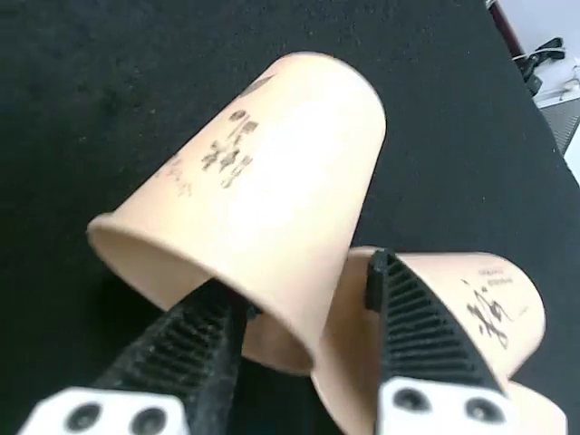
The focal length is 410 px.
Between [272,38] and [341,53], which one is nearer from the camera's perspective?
[272,38]

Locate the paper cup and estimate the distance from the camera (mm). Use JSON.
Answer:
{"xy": [263, 181], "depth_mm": 109}

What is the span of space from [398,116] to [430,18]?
7.3 centimetres

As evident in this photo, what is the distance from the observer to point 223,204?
0.101 m

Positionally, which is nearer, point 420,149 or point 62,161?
point 62,161

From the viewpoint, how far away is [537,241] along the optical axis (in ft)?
0.970

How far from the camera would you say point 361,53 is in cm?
22.0

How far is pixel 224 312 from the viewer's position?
104 mm

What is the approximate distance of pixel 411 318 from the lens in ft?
0.331

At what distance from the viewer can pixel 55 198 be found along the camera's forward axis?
0.138 metres

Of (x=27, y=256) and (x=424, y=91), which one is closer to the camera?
(x=27, y=256)

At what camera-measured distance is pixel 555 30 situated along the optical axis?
4.240ft

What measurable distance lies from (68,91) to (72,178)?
3.1 centimetres

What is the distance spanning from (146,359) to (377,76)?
189mm

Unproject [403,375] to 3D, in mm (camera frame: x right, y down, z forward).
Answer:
(25, 34, 86)

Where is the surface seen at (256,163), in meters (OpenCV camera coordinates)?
(-0.008, -0.013, 0.110)

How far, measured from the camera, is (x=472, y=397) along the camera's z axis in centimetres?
7.7

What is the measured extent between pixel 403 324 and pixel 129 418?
63 millimetres
